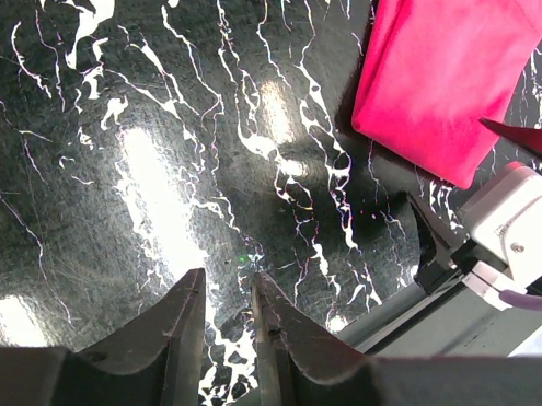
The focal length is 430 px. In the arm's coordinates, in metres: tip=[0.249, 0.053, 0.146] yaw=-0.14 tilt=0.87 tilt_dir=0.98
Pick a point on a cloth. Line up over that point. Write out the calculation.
Cloth: at (458, 29)
Where the gripper would land: (131, 237)
Gap right in the picture ~ 0.267 m
Gap up in the picture ~ 0.165 m
Picture right, in the arm's axes = (cos(yaw), sin(yaw)) = (cos(-0.14), sin(-0.14)) = (0.990, -0.140)
Picture up, in the arm's axes = (-sin(yaw), cos(yaw)) = (0.140, 0.990)
Move = gap right * picture right + gap up * picture up = 0.267 * (0.990, -0.140) + 0.165 * (0.140, 0.990) = (0.287, 0.126) m
Target = tip + move = (0.249, 0.053) + (0.287, 0.126) = (0.536, 0.179) m
Distance to move = sqrt(0.287**2 + 0.126**2) = 0.313 m
Lined up before the move (within 0.02 m)? 0.313 >= 0.02, so no
